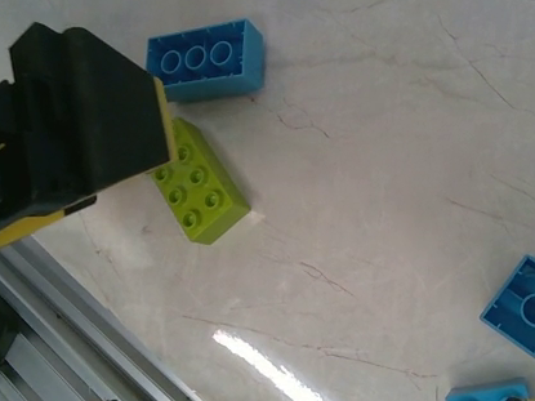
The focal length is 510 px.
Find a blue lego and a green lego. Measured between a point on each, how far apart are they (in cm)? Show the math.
Blue lego: at (205, 58), depth ~ 26.7 cm
Green lego: at (200, 191), depth ~ 26.3 cm
Difference across the image ~ 7.1 cm
Depth difference = 26.7 - 26.3 = 0.4 cm
Total distance = sqrt(difference across the image**2 + depth difference**2) = sqrt(7.1**2 + 0.4**2) = 7.1 cm
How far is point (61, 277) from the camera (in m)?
0.322
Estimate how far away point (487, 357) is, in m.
0.218
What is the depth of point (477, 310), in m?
0.222
